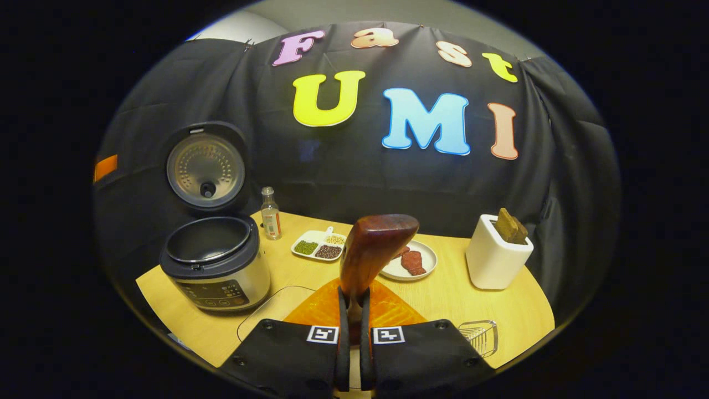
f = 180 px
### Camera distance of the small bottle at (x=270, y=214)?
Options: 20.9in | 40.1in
20.9in

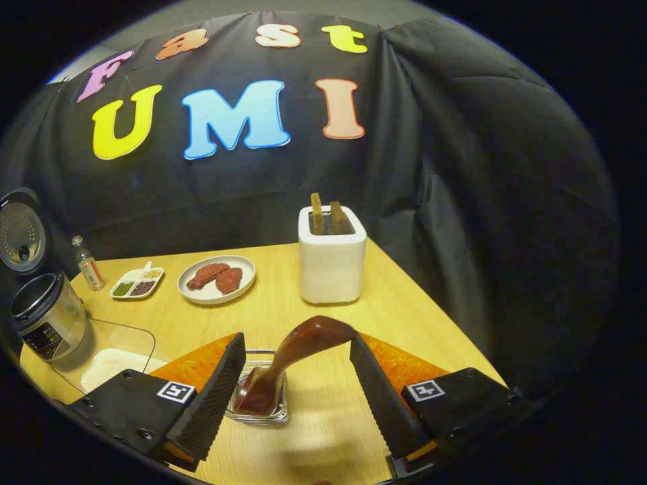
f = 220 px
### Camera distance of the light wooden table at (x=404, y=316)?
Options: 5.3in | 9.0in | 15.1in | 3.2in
15.1in

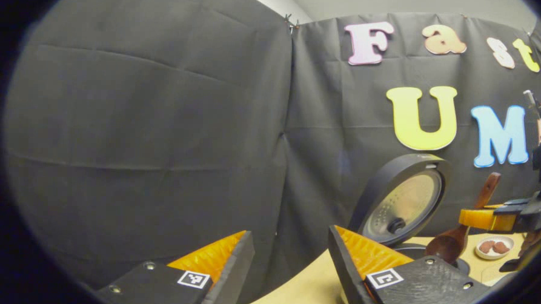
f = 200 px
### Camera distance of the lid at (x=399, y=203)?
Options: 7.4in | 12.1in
12.1in

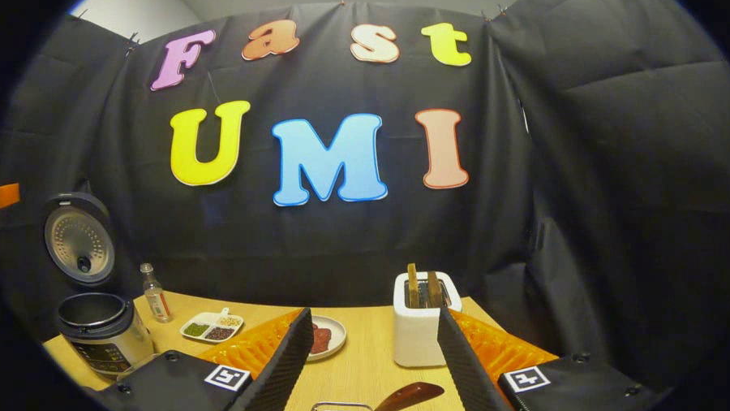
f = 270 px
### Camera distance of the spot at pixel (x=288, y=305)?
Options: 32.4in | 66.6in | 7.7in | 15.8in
32.4in

